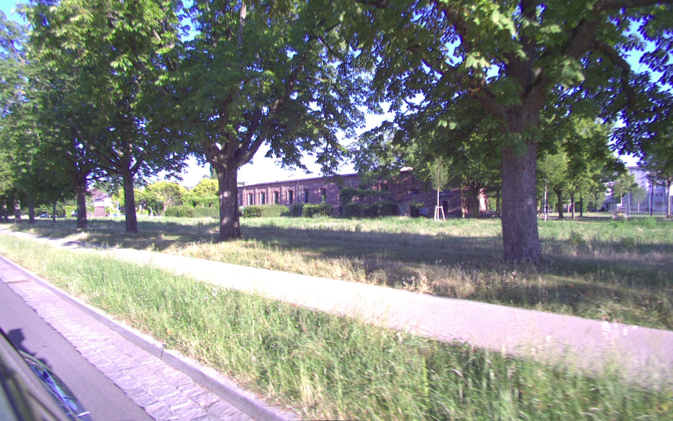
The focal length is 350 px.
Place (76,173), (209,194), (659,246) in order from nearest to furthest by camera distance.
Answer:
(659,246) → (76,173) → (209,194)

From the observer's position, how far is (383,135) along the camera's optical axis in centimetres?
1068

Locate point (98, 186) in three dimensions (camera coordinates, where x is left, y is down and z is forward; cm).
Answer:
(2088, -200, 3139)

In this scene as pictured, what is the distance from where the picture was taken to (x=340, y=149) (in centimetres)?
1532

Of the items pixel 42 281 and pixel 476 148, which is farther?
pixel 476 148

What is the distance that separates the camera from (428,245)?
10020mm

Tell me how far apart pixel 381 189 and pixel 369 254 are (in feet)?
123

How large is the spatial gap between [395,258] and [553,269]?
2896 millimetres

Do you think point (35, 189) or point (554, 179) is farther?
point (35, 189)

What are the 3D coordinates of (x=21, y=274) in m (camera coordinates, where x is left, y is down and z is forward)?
(7.61, 1.55, 8.60)

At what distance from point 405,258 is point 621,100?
5.65 meters

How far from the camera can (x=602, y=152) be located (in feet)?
28.6

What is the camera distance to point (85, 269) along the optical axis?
7.50 m

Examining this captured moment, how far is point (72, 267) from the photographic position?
26.6ft

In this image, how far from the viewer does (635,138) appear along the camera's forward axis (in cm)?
825

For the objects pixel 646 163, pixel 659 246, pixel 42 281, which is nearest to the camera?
pixel 42 281

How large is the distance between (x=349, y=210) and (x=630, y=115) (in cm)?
3137

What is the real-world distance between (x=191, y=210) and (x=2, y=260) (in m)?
53.5

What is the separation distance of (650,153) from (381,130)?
21.9ft

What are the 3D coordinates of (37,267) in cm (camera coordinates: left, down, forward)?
(731, 141, 871)

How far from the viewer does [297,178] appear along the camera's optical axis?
65.8 m

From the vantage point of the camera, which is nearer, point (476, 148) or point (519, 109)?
point (519, 109)

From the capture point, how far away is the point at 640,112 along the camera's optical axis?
7.91 m
